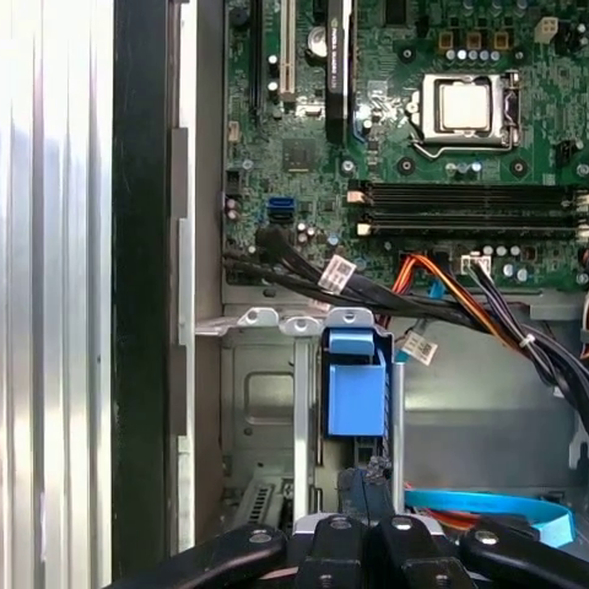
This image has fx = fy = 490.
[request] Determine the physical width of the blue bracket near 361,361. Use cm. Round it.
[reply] Roughly 2 cm
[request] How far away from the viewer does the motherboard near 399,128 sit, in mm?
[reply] Roughly 321 mm
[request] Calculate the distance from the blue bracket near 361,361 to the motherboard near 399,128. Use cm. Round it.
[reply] Roughly 20 cm
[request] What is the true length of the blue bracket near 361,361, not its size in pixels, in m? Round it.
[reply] Roughly 0.04 m
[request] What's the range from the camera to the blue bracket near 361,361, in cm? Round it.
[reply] Roughly 18 cm
